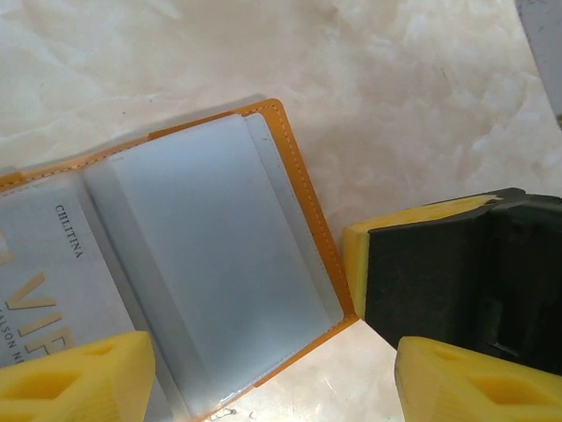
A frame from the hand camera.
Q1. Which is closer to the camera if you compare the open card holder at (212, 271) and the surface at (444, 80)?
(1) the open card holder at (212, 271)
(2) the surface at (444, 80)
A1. (1)

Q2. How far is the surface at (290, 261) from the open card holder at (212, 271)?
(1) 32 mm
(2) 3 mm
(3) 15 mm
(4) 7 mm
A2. (1)

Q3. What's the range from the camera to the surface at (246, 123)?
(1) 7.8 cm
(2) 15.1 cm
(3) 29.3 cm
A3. (2)

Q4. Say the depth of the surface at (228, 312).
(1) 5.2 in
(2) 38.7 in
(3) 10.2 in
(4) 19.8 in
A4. (1)

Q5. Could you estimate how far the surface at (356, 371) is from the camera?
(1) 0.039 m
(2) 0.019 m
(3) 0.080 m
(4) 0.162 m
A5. (4)

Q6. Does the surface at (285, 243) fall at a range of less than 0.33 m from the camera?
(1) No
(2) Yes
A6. (2)

